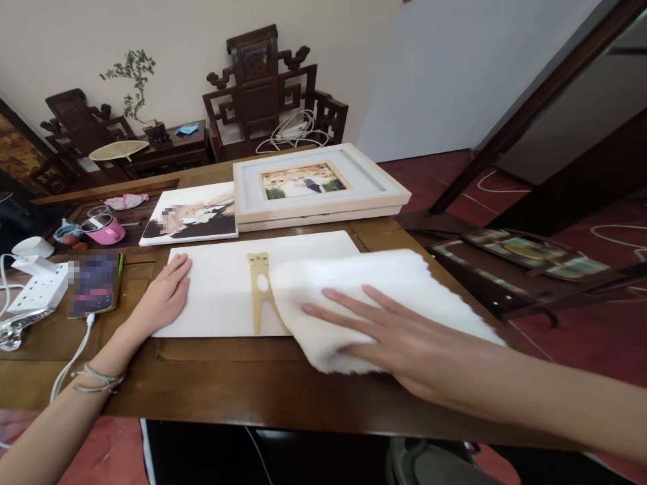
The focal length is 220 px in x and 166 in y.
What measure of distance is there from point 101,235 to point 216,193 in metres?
0.305

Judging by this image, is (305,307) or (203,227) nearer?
(305,307)

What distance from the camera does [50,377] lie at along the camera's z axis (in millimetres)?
149

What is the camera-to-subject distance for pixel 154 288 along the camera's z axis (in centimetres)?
23.2

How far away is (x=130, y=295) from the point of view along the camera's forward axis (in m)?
0.266

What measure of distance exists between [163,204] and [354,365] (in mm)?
501

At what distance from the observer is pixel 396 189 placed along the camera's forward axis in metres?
0.430

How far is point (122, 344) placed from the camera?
0.174 m

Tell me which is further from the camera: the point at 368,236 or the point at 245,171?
the point at 245,171

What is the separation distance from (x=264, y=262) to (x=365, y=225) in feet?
0.650

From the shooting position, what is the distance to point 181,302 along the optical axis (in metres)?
0.248

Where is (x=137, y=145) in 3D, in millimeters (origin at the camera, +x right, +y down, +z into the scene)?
(-866, -685, 841)

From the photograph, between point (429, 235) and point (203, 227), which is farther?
point (429, 235)

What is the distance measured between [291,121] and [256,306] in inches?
57.17

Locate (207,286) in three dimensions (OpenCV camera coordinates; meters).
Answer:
(-0.155, 0.087, 0.284)

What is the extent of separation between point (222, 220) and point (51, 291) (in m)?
0.369

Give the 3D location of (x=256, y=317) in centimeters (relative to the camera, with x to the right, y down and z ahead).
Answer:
(-7.5, 12.6, 26.5)

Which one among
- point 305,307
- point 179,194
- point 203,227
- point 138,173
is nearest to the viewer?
point 305,307

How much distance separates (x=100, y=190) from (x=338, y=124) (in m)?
1.020

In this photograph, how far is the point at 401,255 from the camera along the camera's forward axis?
0.318 m

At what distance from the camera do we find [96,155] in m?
0.691

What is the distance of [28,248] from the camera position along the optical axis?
0.877 feet

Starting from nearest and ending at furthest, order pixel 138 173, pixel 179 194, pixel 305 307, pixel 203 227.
pixel 305 307 → pixel 203 227 → pixel 179 194 → pixel 138 173
